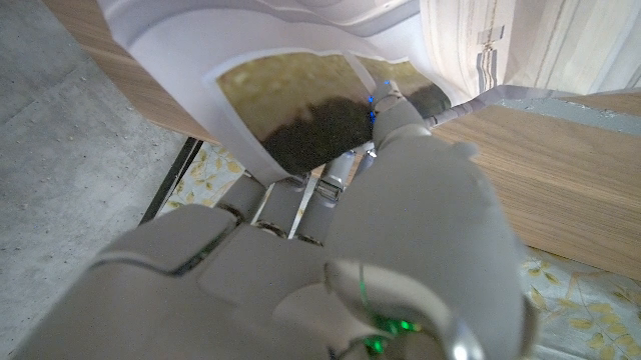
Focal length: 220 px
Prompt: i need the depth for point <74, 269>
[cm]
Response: Close to 47.1 cm.

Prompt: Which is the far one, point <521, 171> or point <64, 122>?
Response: Point <64, 122> is the more distant one.

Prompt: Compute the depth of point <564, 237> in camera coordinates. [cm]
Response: Its depth is about 37.1 cm.

